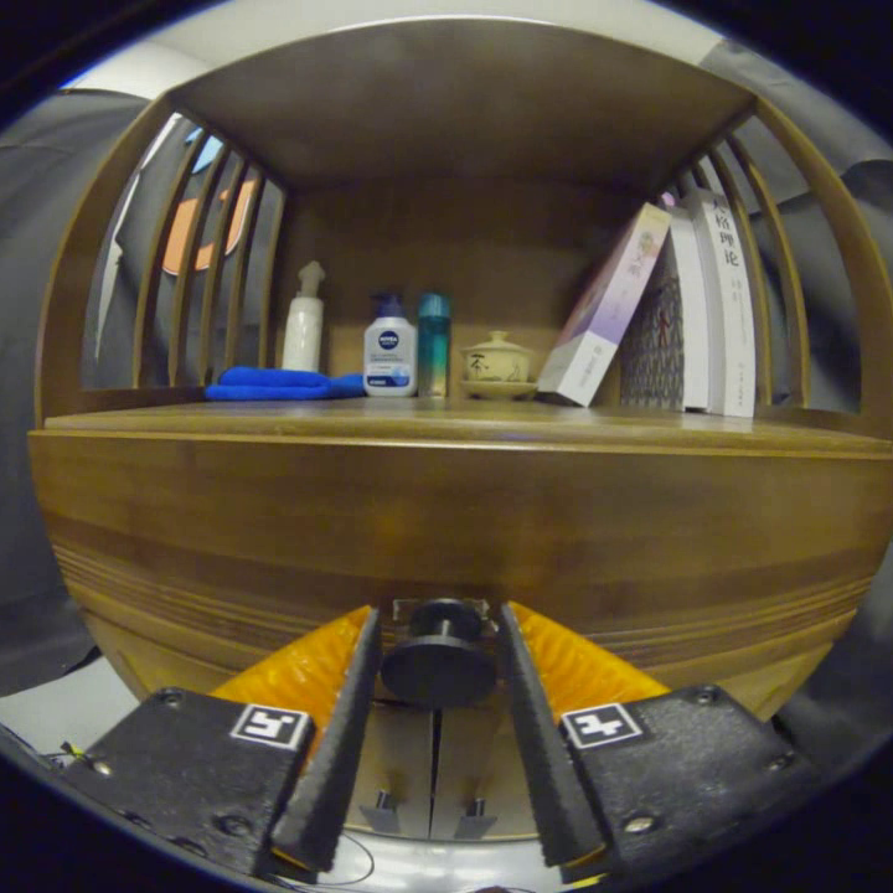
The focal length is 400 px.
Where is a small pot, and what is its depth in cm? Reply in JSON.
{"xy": [497, 361], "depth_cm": 38.6}
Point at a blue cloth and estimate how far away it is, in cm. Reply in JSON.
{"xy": [249, 382], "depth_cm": 33.3}
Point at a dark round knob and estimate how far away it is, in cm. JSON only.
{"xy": [437, 671], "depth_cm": 11.0}
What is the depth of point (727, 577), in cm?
13.4
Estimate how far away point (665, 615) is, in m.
0.138
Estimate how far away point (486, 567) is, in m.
0.142
